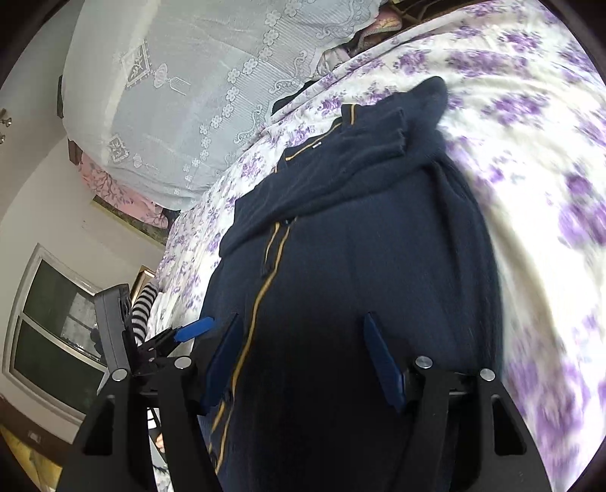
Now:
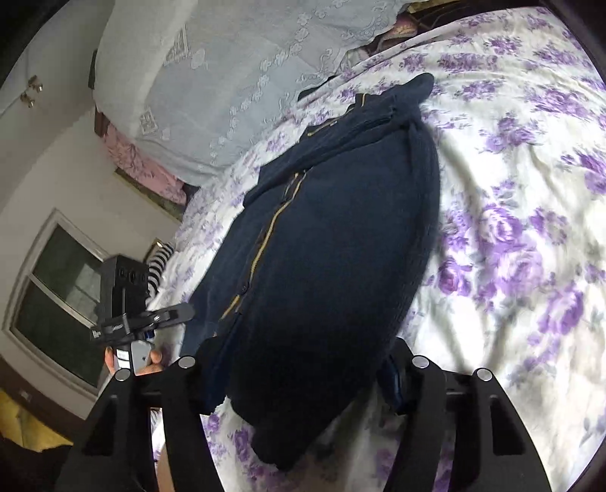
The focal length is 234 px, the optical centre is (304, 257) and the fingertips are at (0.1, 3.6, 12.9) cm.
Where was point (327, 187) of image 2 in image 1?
[325, 257]
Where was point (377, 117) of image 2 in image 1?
[382, 149]
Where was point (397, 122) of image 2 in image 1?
[414, 159]
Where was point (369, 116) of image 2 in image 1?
[369, 144]
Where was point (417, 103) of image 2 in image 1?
[434, 125]
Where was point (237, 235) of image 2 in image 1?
[218, 300]
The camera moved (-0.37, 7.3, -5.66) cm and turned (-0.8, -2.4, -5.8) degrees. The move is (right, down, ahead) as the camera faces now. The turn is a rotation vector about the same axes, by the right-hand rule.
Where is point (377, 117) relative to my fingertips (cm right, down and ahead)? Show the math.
In image 1: (382, 149)
Lens distortion: too large to triangulate
Estimated depth ≈ 21.9 cm
Right of the camera ≈ 8.1 cm
Down from the camera ≈ -15.7 cm
From the fingertips = (right, down, depth) − fingertips = (8.1, -15.7, 21.9) − (0.1, 3.6, 12.9) = (8.0, -19.3, 9.0) cm
Would the fingertips close on that exact spot? no
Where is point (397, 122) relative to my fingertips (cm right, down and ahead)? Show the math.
In image 1: (414, 159)
Lens distortion: too large to triangulate
Estimated depth ≈ 19.2 cm
Right of the camera ≈ 9.2 cm
Down from the camera ≈ -13.5 cm
From the fingertips = (right, down, depth) − fingertips = (9.2, -13.5, 19.2) − (0.1, 3.6, 12.9) = (9.1, -17.1, 6.3) cm
Would the fingertips close on that exact spot? no
